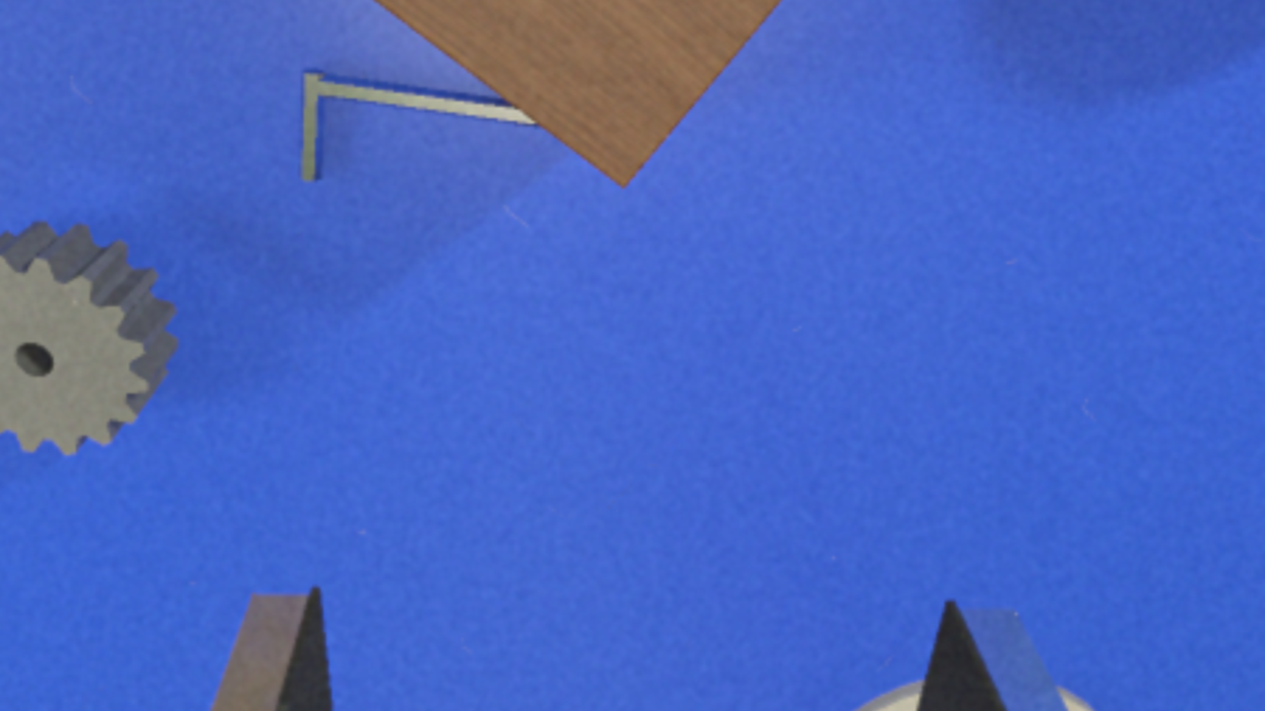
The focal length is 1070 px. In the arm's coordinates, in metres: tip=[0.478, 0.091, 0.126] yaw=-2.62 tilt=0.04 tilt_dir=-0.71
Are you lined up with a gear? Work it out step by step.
Gear: at (60, 313)
Where the gripper would land: (600, 236)
Error right in the image: about -0.107 m
Error up in the image: about -0.011 m
Image right, in the arm's axes = (cos(yaw), sin(yaw)) = (cos(-2.62), sin(-2.62)) = (-0.867, -0.498)
Image up, in the arm's axes = (-sin(yaw), cos(yaw)) = (0.498, -0.867)
Move = error right * image right + error up * image up = -0.107 * (-0.867, -0.498) + (-0.011) * (0.498, -0.867) = (0.087, 0.063) m
New position = tip + move = (0.478, 0.091) + (0.087, 0.063) = (0.565, 0.154) m
Distance to move = sqrt(0.087^2 + 0.063^2) = 0.107 m
Lined up (within 0.02 m)? 0.107 >= 0.02, so no
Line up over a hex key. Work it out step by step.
Hex key: at (383, 96)
Where the gripper would land: (600, 236)
Error right in the image: about -0.043 m
Error up in the image: about 0.029 m
Image right, in the arm's axes = (cos(yaw), sin(yaw)) = (cos(-2.62), sin(-2.62)) = (-0.867, -0.498)
Image up, in the arm's axes = (-sin(yaw), cos(yaw)) = (0.498, -0.867)
Move = error right * image right + error up * image up = -0.043 * (-0.867, -0.498) + 0.029 * (0.498, -0.867) = (0.052, -0.004) m
New position = tip + move = (0.478, 0.091) + (0.052, -0.004) = (0.530, 0.087) m
Distance to move = sqrt(0.052^2 + (-0.004)^2) = 0.052 m
Lined up before the move (within 0.02 m)? 0.052 >= 0.02, so no
